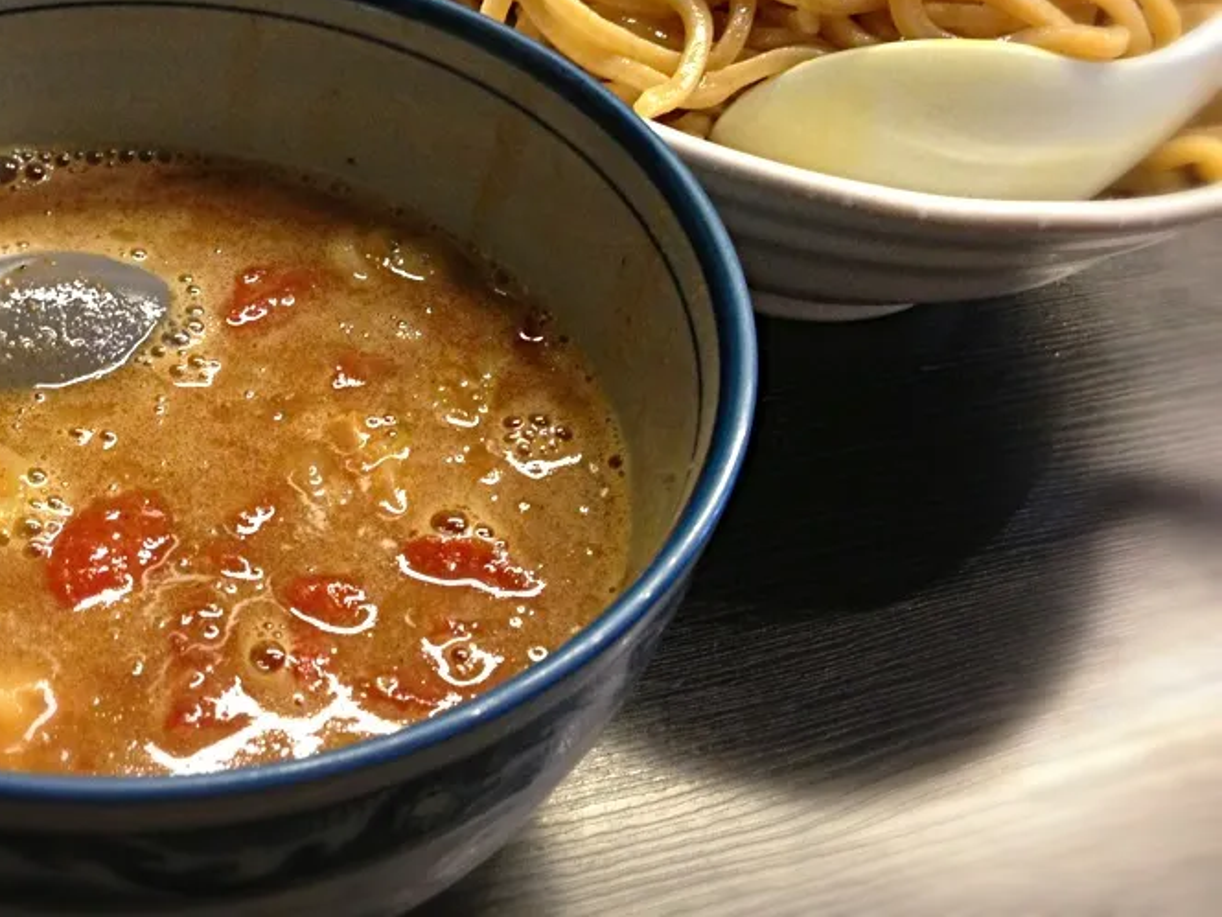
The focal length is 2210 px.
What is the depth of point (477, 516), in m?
0.290
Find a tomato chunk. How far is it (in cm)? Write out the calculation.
Position in the image: (468, 564)
Edges: (400, 551), (541, 582)
Span in the image = sqrt((541 - 400)**2 + (582 - 551)**2) = 144 px
True span ~ 1.9 cm
Depth = focal length * true span / span in the image = 2210 * 1.9 / 144 = 29.2 cm
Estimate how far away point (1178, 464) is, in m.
0.367
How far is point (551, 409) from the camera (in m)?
0.307
